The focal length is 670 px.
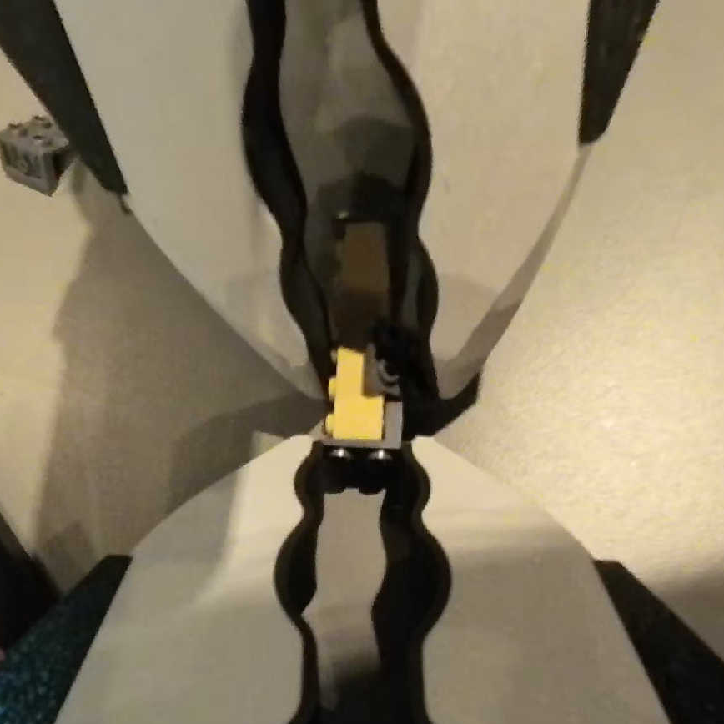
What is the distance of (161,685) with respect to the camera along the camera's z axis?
0.070 metres

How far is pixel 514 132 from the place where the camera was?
0.103 metres

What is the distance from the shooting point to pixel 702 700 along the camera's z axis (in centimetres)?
6.9

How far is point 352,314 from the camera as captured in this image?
14.4cm

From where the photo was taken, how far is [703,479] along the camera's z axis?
0.137 m

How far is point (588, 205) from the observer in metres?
0.167

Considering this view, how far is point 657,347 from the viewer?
151 mm
